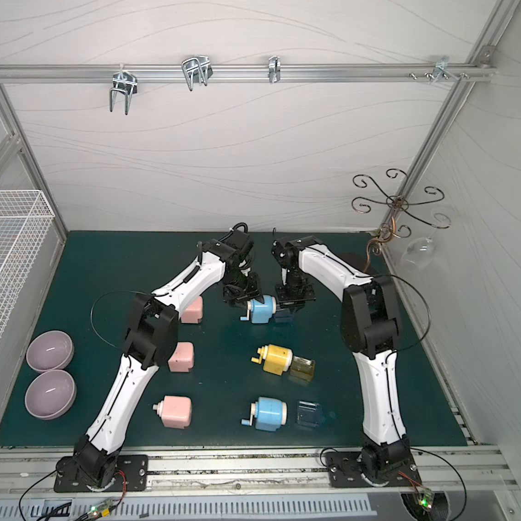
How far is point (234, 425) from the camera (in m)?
0.814
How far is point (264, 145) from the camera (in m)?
0.994
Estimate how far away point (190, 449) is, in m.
0.793
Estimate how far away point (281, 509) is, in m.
0.710
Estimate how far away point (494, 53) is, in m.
0.787
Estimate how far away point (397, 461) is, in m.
0.660
